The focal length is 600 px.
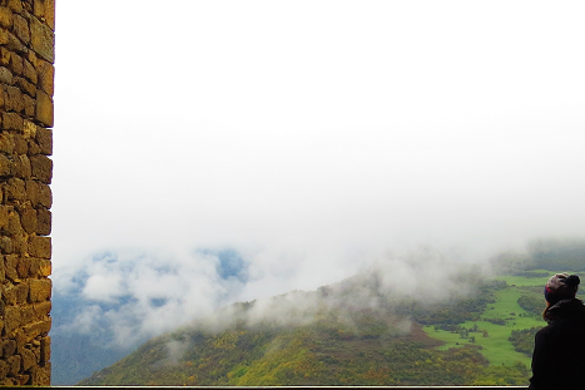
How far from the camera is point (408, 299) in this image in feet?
63.8

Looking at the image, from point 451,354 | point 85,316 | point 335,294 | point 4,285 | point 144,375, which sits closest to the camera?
point 4,285

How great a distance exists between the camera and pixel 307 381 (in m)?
14.4

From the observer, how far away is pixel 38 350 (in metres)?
5.16

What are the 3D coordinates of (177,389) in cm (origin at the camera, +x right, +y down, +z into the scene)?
(-62, 108, 331)

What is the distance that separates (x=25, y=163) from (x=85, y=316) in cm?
2685

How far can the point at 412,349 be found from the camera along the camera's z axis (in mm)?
15648

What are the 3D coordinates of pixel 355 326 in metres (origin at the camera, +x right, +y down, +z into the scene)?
(1.92, 3.98, 17.78)

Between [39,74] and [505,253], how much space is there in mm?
15307

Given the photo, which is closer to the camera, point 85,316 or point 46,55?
point 46,55

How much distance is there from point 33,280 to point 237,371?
1260cm

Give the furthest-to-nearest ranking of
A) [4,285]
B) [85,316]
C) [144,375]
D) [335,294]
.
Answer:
[85,316]
[335,294]
[144,375]
[4,285]

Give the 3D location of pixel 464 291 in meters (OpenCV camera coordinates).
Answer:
(5.47, 3.09, 18.58)

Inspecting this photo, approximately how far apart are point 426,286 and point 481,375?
6.74 metres

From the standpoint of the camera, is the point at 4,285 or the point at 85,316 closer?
the point at 4,285

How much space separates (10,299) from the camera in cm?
476

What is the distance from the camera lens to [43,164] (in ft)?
17.4

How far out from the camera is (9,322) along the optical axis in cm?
472

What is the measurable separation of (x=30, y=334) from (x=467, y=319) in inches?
548

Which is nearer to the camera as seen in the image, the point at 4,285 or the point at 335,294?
the point at 4,285

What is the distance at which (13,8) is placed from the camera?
16.3 feet

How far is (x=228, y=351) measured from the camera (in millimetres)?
18353

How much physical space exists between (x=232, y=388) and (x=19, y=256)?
245 centimetres
